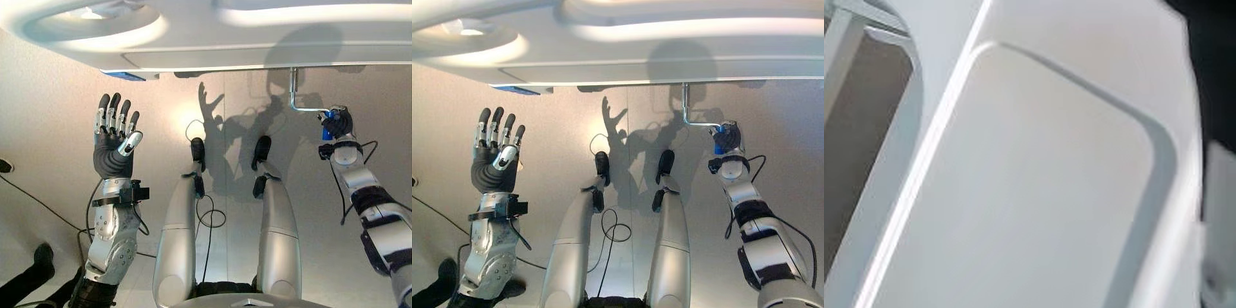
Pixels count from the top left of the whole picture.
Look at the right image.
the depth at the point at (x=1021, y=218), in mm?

209 mm

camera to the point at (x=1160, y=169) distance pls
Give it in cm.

19.1 cm

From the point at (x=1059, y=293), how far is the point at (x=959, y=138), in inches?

3.4 in

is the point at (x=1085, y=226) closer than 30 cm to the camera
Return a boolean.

true

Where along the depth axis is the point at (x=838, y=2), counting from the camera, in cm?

54.3 cm

